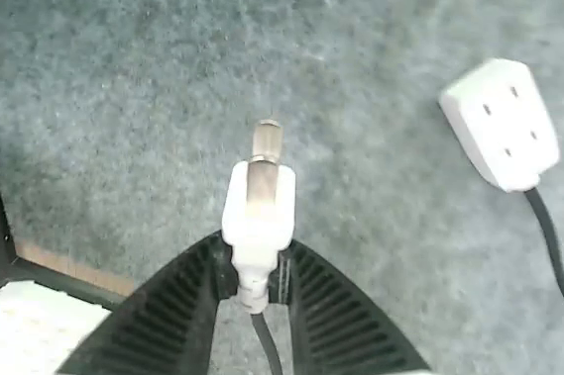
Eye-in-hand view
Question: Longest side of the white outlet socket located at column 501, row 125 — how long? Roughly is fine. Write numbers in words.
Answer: Fifty-eight millimetres

